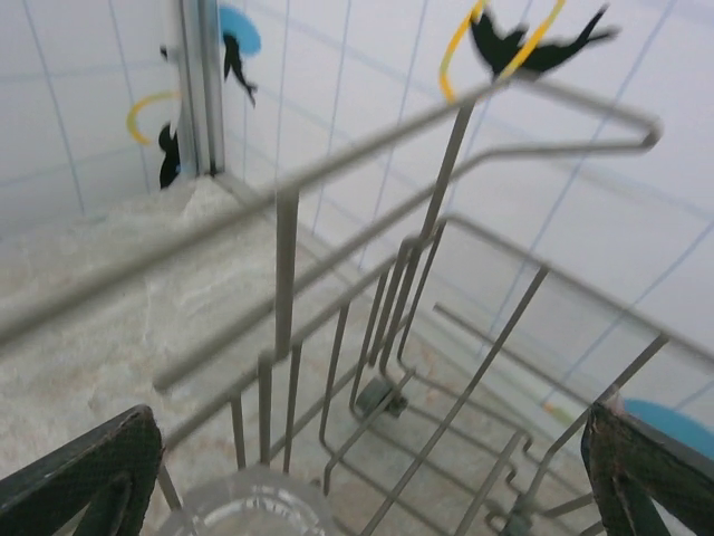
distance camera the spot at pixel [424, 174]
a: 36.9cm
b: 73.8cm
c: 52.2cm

a

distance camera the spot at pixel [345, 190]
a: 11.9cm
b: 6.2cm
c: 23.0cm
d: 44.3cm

d

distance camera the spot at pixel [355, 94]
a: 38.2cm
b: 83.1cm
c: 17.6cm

a

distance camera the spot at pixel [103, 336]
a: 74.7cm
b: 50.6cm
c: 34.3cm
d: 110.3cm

c

